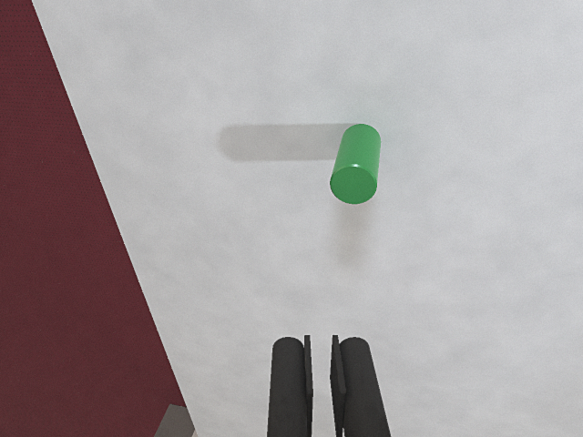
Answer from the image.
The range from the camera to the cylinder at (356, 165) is 24 centimeters.
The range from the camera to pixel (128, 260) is 173 centimeters.
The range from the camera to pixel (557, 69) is 24 centimeters.
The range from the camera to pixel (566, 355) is 38 centimeters.
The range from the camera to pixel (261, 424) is 62 centimeters.
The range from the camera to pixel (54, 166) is 149 centimeters.
